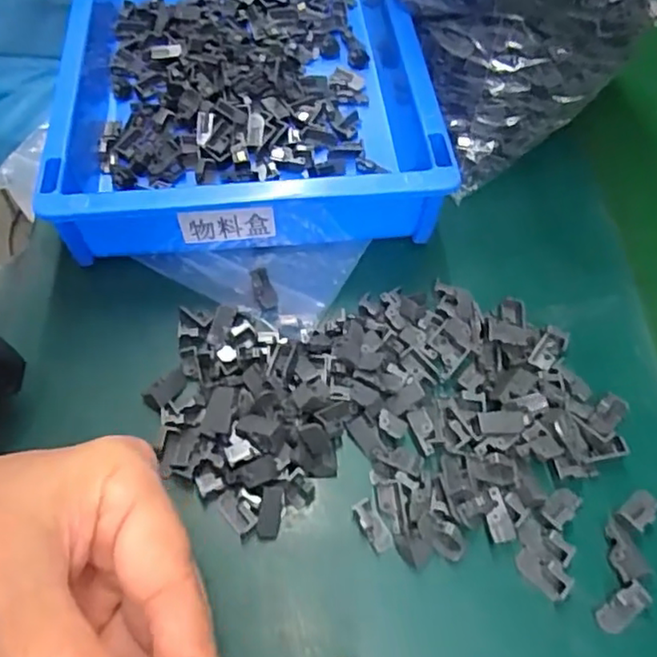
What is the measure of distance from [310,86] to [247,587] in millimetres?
290

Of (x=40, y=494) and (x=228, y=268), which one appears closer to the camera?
(x=40, y=494)

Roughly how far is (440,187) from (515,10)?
112mm

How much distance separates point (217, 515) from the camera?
0.300m

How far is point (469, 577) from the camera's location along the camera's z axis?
29.6 centimetres

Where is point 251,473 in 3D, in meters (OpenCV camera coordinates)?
(-0.035, 0.063, 0.292)

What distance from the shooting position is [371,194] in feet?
1.007

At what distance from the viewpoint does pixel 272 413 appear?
0.997 feet

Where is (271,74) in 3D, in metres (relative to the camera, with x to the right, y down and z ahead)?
(-0.037, -0.164, 0.391)

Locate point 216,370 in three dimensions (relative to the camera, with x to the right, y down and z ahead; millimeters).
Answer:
(-57, 20, 321)

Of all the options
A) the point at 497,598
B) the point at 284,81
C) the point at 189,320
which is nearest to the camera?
the point at 497,598

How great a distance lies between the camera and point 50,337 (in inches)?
13.45

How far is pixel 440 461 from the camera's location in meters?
0.308

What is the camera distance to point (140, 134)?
0.377 metres

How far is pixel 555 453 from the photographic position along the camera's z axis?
31.1 cm

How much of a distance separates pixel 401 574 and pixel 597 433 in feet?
0.366

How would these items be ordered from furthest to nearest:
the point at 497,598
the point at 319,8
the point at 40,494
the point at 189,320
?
1. the point at 319,8
2. the point at 189,320
3. the point at 497,598
4. the point at 40,494

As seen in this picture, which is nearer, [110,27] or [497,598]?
[497,598]

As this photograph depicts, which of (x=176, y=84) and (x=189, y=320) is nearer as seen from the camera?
(x=189, y=320)

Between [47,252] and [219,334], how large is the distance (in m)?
0.124

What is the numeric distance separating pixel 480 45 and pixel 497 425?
0.690 feet

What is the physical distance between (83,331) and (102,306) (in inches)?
0.69

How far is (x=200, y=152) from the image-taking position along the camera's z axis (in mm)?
369
